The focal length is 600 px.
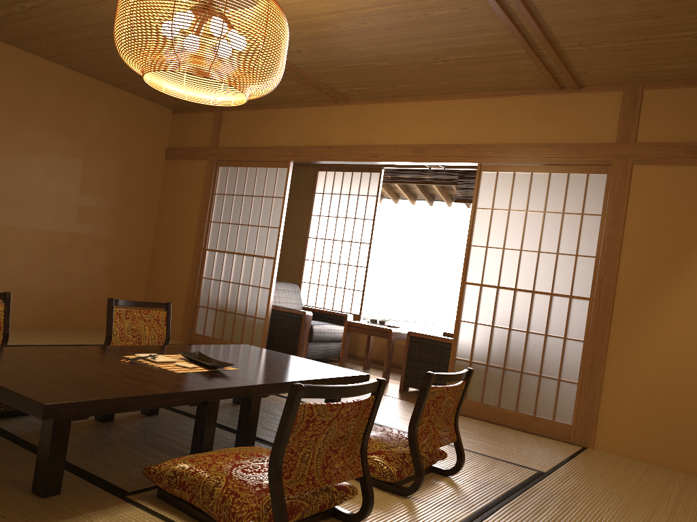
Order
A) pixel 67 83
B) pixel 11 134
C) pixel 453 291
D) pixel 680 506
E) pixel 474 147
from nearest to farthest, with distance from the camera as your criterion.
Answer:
pixel 680 506, pixel 474 147, pixel 11 134, pixel 67 83, pixel 453 291

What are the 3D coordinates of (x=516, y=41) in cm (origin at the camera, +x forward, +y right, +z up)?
(373, 104, 143)

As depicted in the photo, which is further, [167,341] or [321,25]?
[167,341]

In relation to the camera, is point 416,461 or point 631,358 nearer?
point 416,461

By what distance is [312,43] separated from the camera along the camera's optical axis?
4234 mm

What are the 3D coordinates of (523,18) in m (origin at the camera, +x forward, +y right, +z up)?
(3.42, 0.99, 1.45)

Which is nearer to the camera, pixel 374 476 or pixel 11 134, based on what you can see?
pixel 374 476

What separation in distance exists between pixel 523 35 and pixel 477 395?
436cm

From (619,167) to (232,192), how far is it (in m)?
6.98

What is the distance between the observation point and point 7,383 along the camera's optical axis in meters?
2.10

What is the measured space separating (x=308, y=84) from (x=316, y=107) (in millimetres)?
518

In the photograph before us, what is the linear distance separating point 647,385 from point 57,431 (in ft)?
11.4

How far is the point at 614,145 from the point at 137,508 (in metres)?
3.70

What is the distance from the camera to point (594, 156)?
13.8 ft

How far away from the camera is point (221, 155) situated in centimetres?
626

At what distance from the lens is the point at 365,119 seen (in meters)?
5.31

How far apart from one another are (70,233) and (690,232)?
5.33 metres

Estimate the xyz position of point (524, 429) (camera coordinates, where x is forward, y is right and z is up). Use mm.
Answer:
(4330, 1262, -1122)

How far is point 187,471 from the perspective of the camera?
6.92 feet

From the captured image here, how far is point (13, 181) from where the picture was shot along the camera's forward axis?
17.8ft

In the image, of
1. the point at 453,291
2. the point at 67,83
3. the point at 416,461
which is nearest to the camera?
the point at 416,461

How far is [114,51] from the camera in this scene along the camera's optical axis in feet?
16.6

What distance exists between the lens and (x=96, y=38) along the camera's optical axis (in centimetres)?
477
